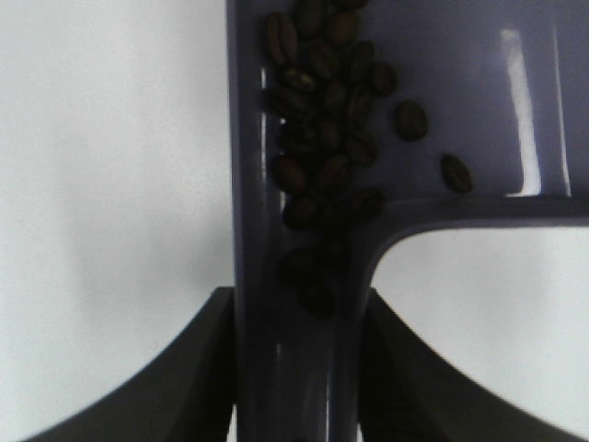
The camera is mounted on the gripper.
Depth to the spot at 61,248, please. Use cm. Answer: Looks like 16.4 cm.
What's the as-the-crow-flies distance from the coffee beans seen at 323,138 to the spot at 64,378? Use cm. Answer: They're about 13.5 cm apart.
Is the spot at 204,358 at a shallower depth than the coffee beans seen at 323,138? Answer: yep
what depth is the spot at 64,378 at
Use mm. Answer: Roughly 170 mm.
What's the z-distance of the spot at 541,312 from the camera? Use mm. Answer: The depth is 179 mm.
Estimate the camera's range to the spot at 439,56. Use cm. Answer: Its depth is about 12.0 cm.
